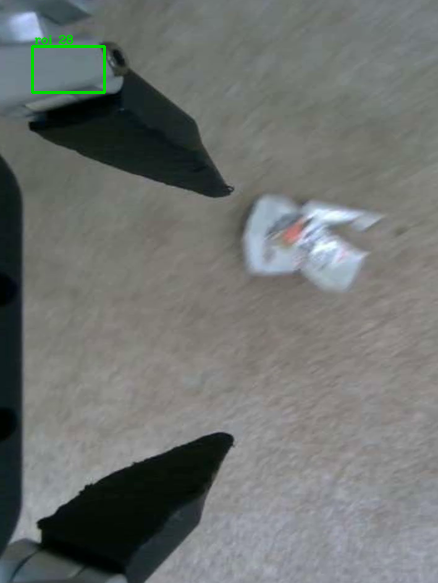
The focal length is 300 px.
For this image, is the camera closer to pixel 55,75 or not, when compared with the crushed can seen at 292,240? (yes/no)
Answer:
yes
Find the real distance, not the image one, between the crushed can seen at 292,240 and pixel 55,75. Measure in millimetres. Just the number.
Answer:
221
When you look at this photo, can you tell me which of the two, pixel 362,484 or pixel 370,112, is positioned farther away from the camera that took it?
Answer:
pixel 362,484
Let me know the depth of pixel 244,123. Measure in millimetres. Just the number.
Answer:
251
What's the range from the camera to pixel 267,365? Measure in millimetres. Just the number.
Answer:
286
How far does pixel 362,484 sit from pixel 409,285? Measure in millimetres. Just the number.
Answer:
217
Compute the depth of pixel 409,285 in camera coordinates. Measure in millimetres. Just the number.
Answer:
293
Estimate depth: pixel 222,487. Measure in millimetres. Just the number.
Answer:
299
